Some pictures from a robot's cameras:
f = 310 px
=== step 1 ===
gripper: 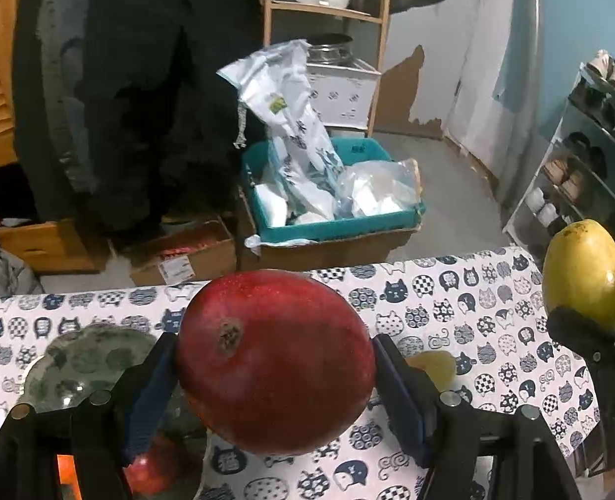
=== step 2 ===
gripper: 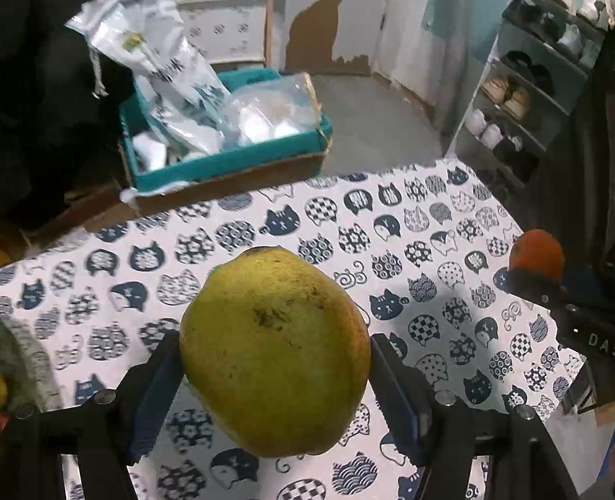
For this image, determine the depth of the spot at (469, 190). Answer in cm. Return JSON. {"answer_cm": 43.4}
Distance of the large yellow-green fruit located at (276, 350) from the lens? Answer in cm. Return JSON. {"answer_cm": 8.5}
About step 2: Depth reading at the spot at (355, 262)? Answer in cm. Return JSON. {"answer_cm": 34.3}
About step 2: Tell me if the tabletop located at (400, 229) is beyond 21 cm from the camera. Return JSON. {"answer": true}
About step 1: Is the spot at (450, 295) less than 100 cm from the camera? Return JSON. {"answer": true}
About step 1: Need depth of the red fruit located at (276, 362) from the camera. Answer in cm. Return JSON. {"answer_cm": 8.4}
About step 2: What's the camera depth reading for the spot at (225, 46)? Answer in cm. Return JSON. {"answer_cm": 56.0}
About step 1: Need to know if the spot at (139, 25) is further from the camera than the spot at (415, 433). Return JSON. {"answer": true}
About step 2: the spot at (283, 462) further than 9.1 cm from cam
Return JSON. {"answer": true}
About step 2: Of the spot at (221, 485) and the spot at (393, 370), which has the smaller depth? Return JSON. {"answer": "spot at (393, 370)"}
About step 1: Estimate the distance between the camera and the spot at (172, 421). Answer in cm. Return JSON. {"answer_cm": 26.3}
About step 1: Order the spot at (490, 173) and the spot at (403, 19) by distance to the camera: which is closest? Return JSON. {"answer": "spot at (403, 19)"}
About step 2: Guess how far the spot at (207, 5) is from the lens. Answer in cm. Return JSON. {"answer_cm": 45.7}
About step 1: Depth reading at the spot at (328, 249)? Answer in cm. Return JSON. {"answer_cm": 58.7}
